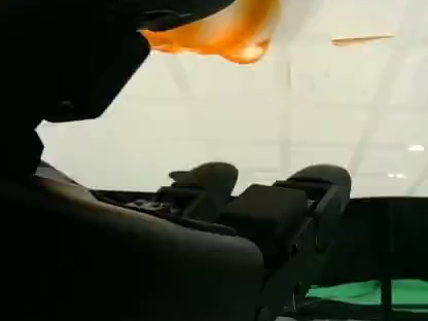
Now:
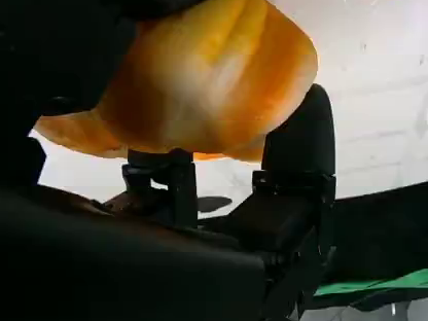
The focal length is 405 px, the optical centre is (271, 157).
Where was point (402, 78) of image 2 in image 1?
[351, 104]
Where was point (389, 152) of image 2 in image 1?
[338, 163]
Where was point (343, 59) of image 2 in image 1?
[312, 81]
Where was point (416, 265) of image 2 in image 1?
[350, 277]
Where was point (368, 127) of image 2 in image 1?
[324, 137]
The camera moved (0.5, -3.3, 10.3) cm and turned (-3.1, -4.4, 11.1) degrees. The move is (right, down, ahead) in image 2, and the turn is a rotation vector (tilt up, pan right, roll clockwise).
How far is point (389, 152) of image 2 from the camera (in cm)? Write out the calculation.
Match in image 1: (338, 163)
Lens distortion: small
Without the rotation = (338, 163) rotated by (3.1, 4.4, -11.1) degrees = (368, 125)
Shift in y = 125 − 152 = -27 px
Pixels from centre = 125 − 157 = -32 px
Depth = (focal length × move down − pixels from centre × move ahead) / shift = (405 × (-3.3) − (-32) × 10.3) / (-27) = (-1336.5 − (-329.6)) / (-27) = -1006.9 / (-27) = 37.3 cm
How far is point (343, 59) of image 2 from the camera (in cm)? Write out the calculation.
Match in image 1: (312, 81)
Lens distortion: small
Without the rotation = (312, 81) rotated by (3.1, 4.4, -11.1) degrees = (326, 48)
Shift in x = 326 − 343 = -17 px
Pixels from centre = 326 − 271 = 55 px
Depth = (focal length × move right − pixels from centre × move ahead) / shift = (405 × 0.5 − 55 × 10.3) / (-17) = (202.5 − 566.5) / (-17) = -364 / (-17) = 21.4 cm
